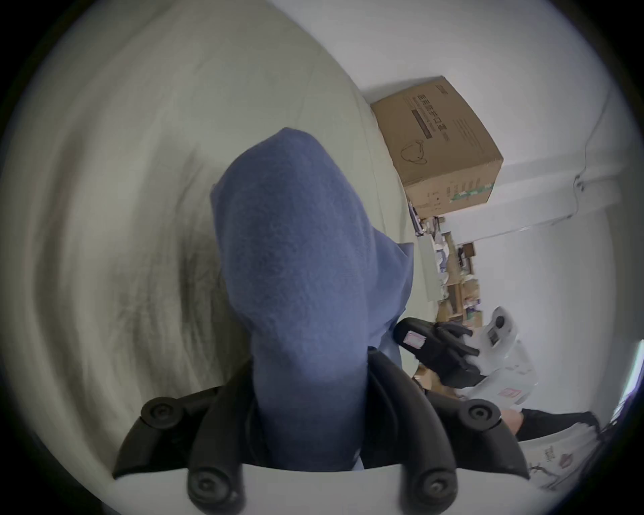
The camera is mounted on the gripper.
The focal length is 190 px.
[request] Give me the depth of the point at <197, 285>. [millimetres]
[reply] 77 mm
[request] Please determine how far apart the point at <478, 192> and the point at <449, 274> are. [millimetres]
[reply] 1021 mm
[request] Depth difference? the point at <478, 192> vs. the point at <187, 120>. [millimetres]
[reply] 680 mm
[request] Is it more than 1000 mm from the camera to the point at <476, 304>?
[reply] yes
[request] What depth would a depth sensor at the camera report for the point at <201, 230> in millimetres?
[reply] 83 mm
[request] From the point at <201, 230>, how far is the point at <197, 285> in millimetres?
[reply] 27 mm
